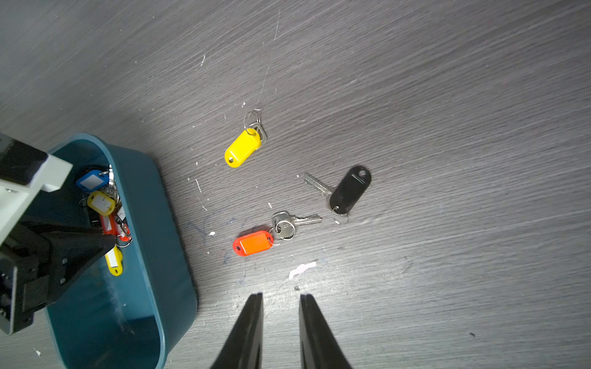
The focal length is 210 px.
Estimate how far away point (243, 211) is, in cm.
23.9
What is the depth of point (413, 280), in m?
0.193
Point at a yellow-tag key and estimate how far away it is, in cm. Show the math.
Pixel: (251, 139)
Edges: (234, 167), (260, 120)
Size in pixels = √((260 - 234)² + (167 - 120)²) = 54 px
Physical size ≈ 5.7 cm
Depth = focal length × physical size / size in pixels = 210 × 5.7 / 54 = 22.2 cm
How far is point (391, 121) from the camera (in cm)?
19.1
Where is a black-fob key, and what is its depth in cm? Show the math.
Pixel: (349, 190)
Edges: (333, 211), (366, 168)
Size in pixels = √((366 - 333)² + (211 - 168)²) = 54 px
Physical size ≈ 5.0 cm
Depth = focal length × physical size / size in pixels = 210 × 5.0 / 54 = 19.4 cm
